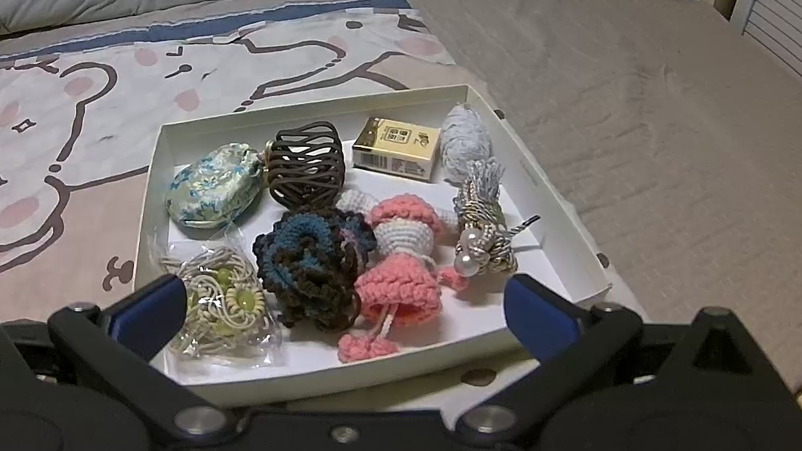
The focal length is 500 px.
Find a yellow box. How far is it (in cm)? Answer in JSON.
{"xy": [392, 146], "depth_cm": 45.3}
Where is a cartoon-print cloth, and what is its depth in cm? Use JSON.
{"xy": [27, 158], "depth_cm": 47.9}
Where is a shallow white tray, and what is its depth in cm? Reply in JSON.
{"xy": [557, 253], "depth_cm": 36.3}
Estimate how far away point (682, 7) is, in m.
0.81
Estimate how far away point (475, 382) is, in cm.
29.2
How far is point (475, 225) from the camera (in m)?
0.36
